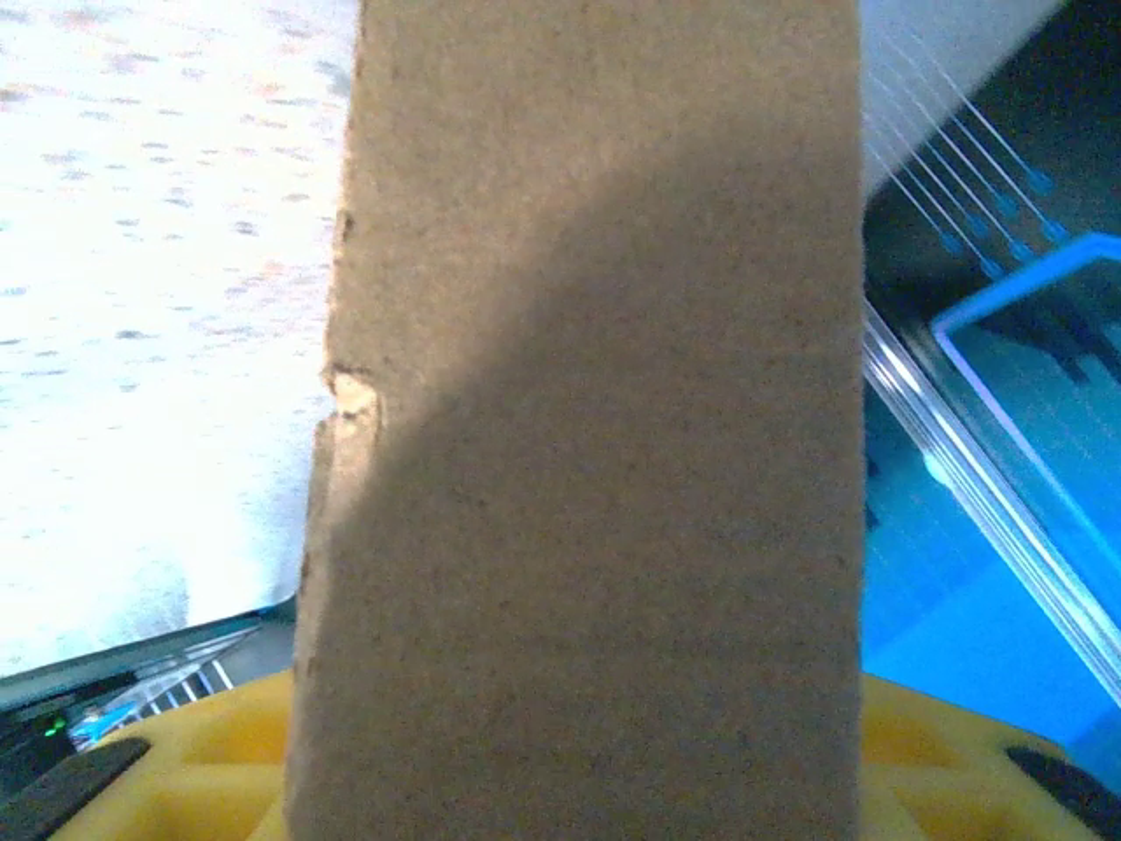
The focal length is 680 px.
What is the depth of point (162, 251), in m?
0.13
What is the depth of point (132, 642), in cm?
42.6
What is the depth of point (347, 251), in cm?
5.0
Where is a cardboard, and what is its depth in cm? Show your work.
Location: (582, 594)
Edge pixels: (330, 419), (859, 419)
Span in pixels = 859 - 330 = 529 px
Actual span ≈ 3.9 cm
Depth = focal length · actual span / span in pixels = 680 · 3.9 / 529 = 5.0 cm
